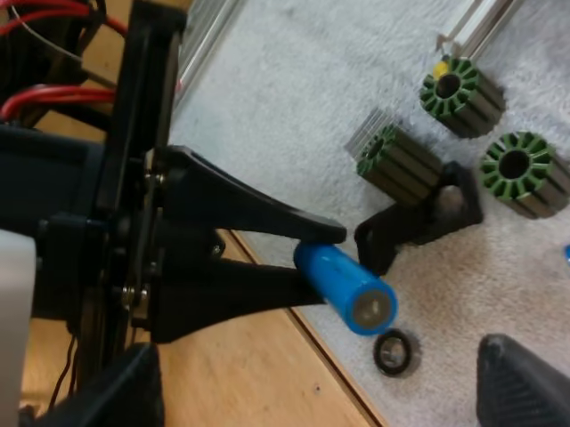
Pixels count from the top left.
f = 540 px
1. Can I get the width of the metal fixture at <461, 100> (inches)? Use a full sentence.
The true width of the metal fixture at <461, 100> is 1.9 inches.
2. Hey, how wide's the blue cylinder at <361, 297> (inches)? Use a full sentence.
Edge to edge, the blue cylinder at <361, 297> spans 0.6 inches.
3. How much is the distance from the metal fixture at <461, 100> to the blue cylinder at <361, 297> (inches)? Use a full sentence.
A straight line from the metal fixture at <461, 100> to the blue cylinder at <361, 297> would be 8.5 inches long.
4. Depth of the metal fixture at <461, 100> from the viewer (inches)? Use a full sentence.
The metal fixture at <461, 100> appears at a camera distance of 13.4 inches.
